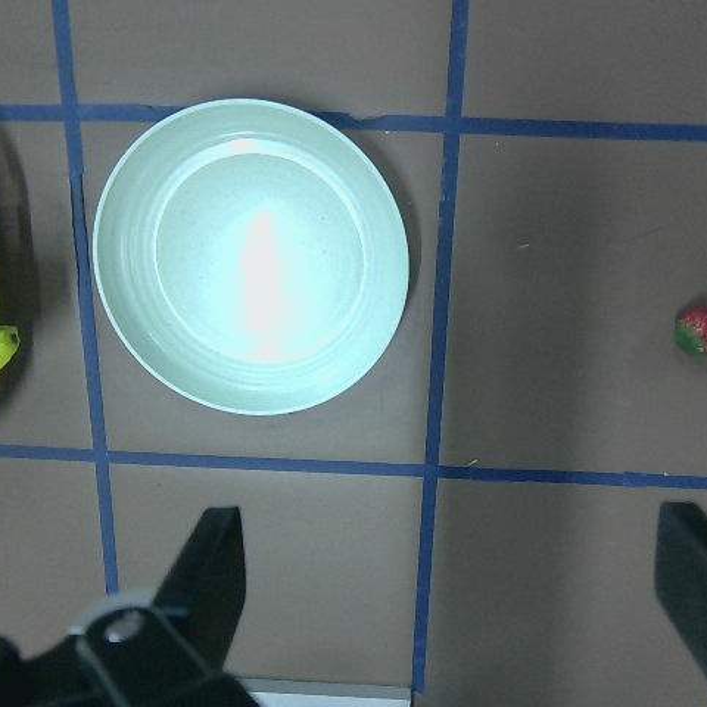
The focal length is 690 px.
Input: The plate seen at (251, 264) — how wide is it in reality? Give it in centimetres. No need to be exact. Spell it out.
Output: Twenty centimetres
